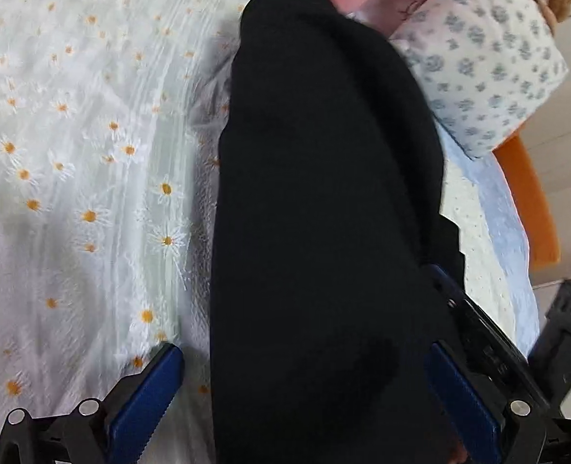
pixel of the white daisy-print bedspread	[55, 169]
